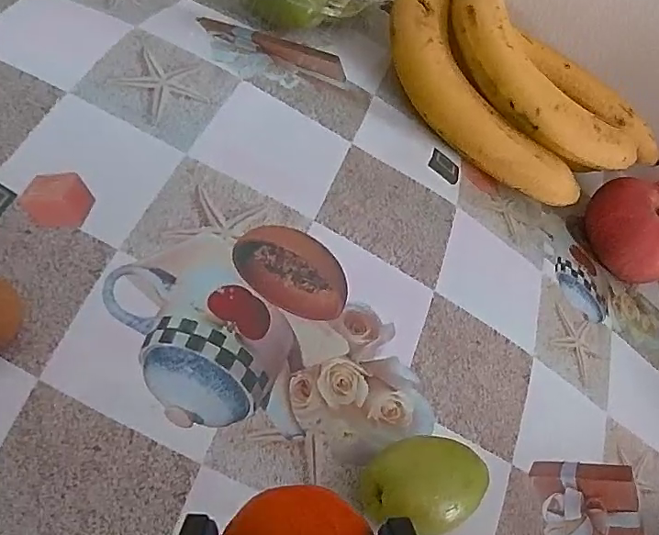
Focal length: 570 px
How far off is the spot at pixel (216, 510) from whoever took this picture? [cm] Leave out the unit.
18.1
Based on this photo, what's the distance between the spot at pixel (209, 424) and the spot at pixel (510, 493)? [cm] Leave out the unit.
14.4
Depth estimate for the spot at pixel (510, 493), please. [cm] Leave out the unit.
23.8
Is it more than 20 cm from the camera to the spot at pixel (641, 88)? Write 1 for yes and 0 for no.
1
